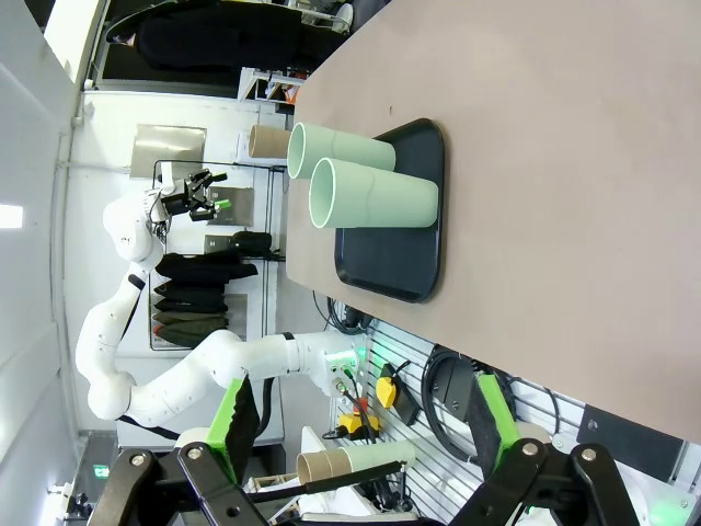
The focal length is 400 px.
Does the camera see the surface at (60, 362) at a greater distance than the surface at (231, 345)? Yes.
From where this photo was taken, how far away is the green cups seen at (372, 196)? 0.46 m.
Compare the surface at (27, 443) with the surface at (153, 175): which one is closer to the camera? The surface at (27, 443).
What's the distance from my viewpoint to the surface at (544, 226)? 0.36 m.
If I'm looking through this camera, how far away is the surface at (164, 295)? 3.79 m.
I want to know how far the surface at (60, 362) is from the green cups seen at (372, 196). 4.33 m.
Depth of the surface at (255, 79) from the viewer? 3.05 m.
